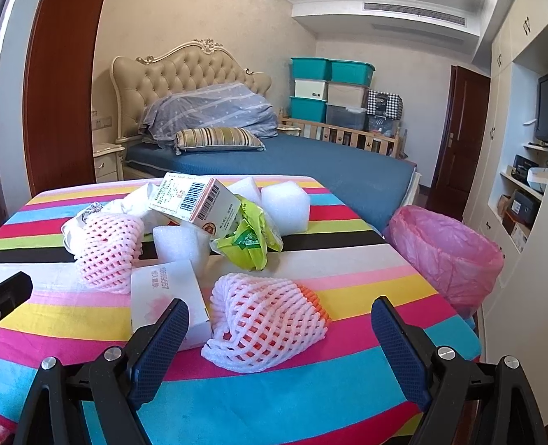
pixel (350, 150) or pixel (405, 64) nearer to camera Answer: pixel (350, 150)
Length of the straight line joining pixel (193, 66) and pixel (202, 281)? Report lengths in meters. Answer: 2.50m
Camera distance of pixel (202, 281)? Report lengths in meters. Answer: 0.28m
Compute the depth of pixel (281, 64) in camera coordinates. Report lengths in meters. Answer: 3.25m
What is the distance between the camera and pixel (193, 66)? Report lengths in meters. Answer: 2.06m
